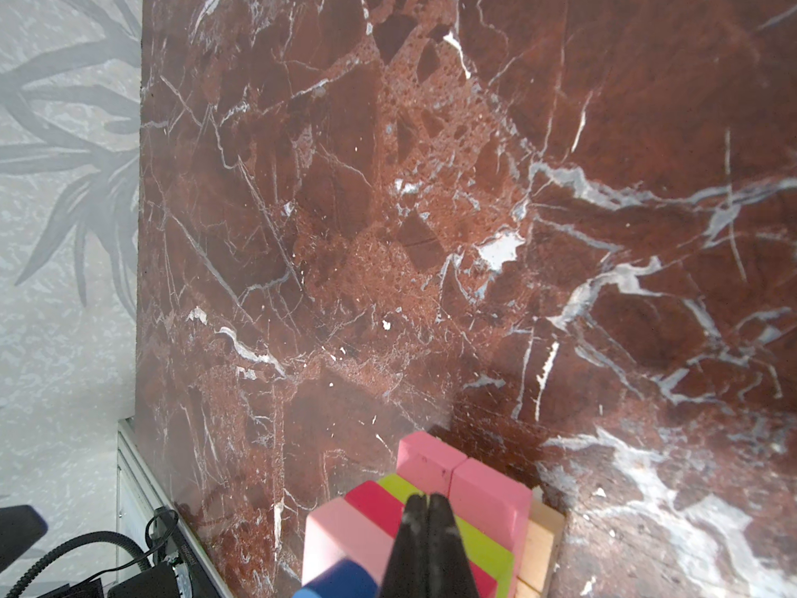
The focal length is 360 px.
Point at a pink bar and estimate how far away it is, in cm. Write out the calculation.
Pixel: (426, 459)
Edge pixels: (398, 448), (451, 476)
Size in the image = sqrt((451 - 398)**2 + (476 - 448)**2) = 60 px
True size ~ 2.7 cm
Depth = focal length * true size / size in the image = 360 * 2.7 / 60 = 16.2 cm
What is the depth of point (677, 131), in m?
0.119
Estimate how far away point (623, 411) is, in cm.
13.1
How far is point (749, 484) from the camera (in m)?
0.111
